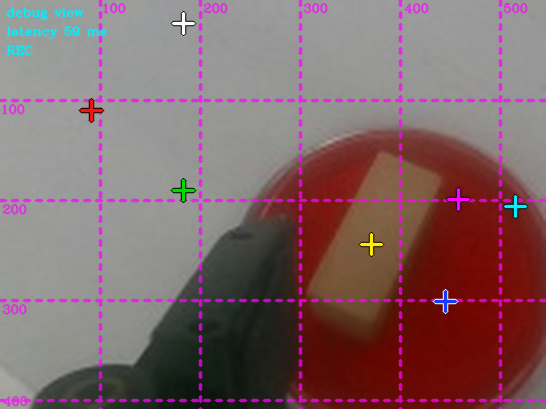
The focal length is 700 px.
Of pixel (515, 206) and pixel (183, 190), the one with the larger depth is pixel (183, 190).
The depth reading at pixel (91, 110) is 20.2 centimeters.
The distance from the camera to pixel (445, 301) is 15.7 centimeters.
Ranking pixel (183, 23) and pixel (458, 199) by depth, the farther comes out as pixel (183, 23).
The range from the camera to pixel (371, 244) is 13.8 centimeters.
